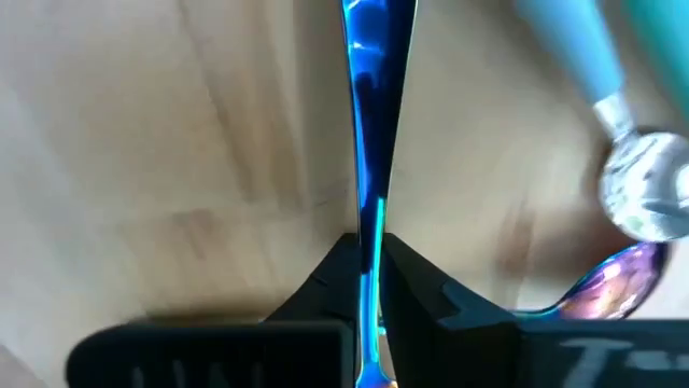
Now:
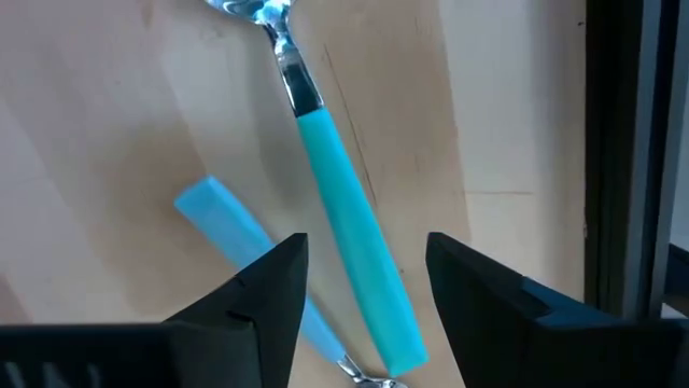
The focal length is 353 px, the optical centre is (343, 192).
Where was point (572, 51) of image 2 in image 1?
out of view
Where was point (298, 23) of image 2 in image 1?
out of view
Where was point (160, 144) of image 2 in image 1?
out of view
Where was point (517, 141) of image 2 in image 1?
out of view
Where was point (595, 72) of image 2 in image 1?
out of view
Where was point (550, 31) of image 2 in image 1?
out of view
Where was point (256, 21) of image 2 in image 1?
out of view
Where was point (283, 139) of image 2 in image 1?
out of view
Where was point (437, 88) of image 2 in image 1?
out of view
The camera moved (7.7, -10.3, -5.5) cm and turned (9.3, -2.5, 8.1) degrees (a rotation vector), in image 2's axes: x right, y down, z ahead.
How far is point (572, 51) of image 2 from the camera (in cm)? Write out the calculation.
Same point in image 1: out of view, so can't triangulate
Estimated depth: about 13.1 cm
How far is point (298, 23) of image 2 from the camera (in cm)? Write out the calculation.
Same point in image 1: out of view, so can't triangulate
Estimated depth: about 11.1 cm
